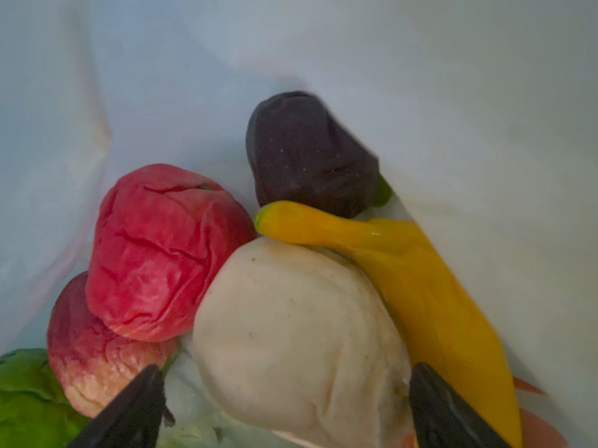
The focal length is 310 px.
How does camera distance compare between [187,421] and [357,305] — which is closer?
[357,305]

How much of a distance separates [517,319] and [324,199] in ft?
0.31

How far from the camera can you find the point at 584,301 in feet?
0.42

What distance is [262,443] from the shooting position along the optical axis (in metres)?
0.15

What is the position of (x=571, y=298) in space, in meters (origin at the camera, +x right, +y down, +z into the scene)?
(0.108, 0.027, 0.130)

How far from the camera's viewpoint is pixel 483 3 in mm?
153

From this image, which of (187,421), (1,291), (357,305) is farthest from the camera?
(1,291)

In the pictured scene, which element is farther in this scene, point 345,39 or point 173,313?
point 345,39

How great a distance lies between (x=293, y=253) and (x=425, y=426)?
5.8 centimetres

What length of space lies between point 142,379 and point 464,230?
0.14 m

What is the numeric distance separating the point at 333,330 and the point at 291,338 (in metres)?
0.01

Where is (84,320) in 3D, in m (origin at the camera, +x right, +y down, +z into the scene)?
(-0.100, 0.042, 0.137)

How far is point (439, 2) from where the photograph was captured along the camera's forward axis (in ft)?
0.52

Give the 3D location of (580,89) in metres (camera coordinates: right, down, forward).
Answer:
(0.122, -0.055, 0.139)

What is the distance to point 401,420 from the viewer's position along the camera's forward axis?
9.9 centimetres

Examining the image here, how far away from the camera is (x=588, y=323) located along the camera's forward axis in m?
0.13

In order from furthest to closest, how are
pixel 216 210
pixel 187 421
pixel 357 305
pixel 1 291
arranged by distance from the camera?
pixel 1 291 → pixel 187 421 → pixel 216 210 → pixel 357 305

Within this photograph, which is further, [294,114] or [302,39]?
[302,39]

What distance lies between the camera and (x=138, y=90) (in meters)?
0.20

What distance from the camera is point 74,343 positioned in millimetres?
135

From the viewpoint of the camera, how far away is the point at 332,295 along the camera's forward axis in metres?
0.10

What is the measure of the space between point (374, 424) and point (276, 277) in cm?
4.9

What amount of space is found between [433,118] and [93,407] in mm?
201
